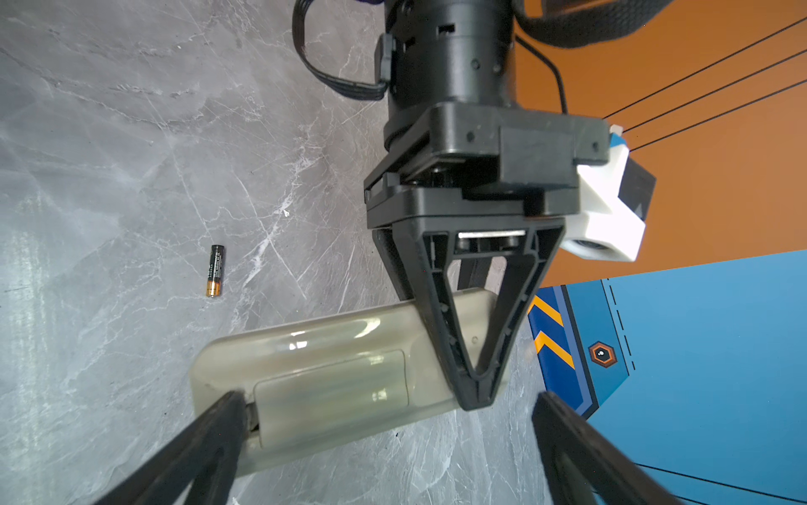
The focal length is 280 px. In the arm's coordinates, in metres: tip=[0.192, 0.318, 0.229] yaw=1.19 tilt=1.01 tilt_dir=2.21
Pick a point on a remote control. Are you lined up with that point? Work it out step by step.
Remote control: pixel (332, 371)
Spot straight below the gripper: (360, 400)
Error right in the picture ≈ -0.011 m
Error up in the picture ≈ 0.009 m
Picture right, in the arm's axes = (cos(yaw), sin(yaw)) = (cos(1.19), sin(1.19)) = (0.372, 0.928)
Picture up, in the arm's axes = (-sin(yaw), cos(yaw)) = (-0.928, 0.372)
Move = error right * picture right + error up * picture up = -0.011 * (0.372, 0.928) + 0.009 * (-0.928, 0.372) = (-0.012, -0.007) m
Target = tip + move = (0.192, 0.318) + (-0.012, -0.007) = (0.180, 0.311) m
Length of the move = sqrt((-0.012)^2 + (-0.007)^2) = 0.014 m
Lined up (within 0.02 m)? 0.014 < 0.02, so yes
